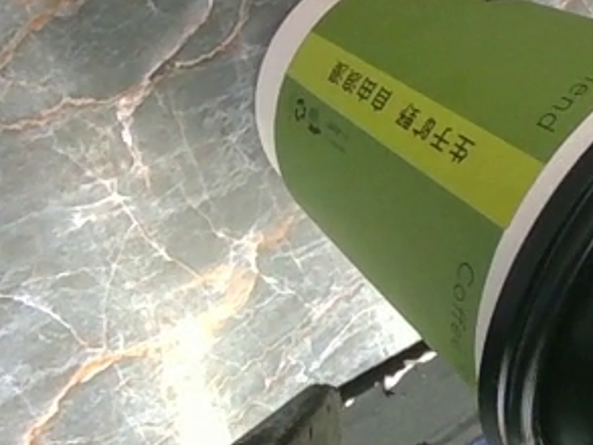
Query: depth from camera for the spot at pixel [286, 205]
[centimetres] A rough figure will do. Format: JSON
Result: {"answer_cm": 23}
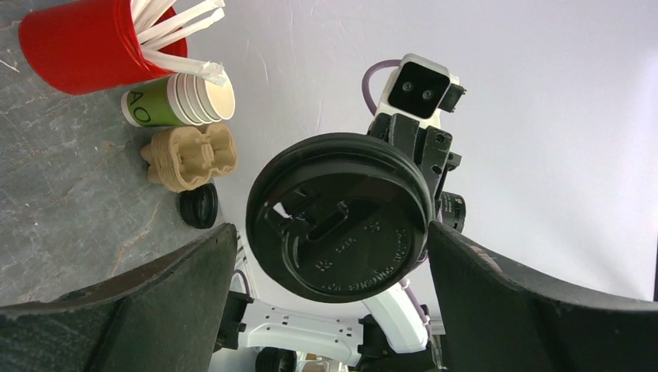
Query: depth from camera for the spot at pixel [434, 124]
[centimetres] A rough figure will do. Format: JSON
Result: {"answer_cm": 29}
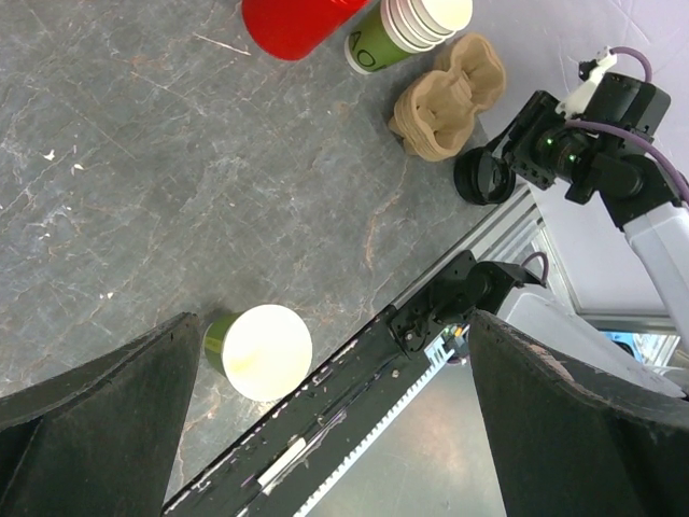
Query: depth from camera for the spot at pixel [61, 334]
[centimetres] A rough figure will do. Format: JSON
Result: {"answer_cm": 43}
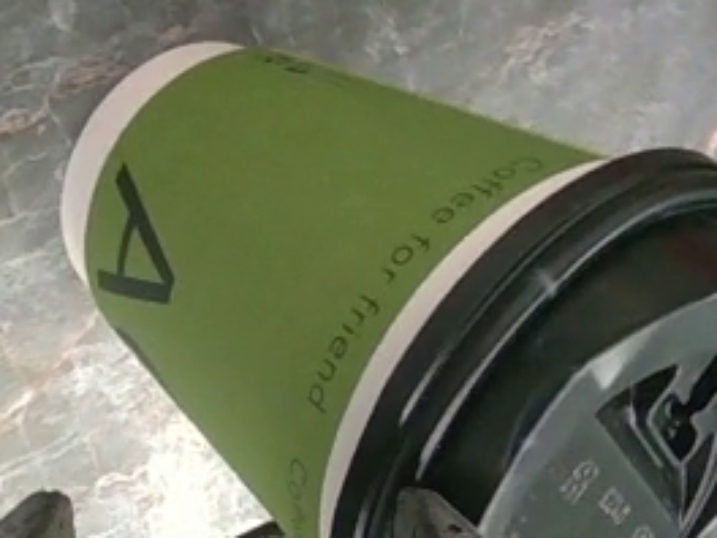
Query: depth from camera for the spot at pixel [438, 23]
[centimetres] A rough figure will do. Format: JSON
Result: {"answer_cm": 28}
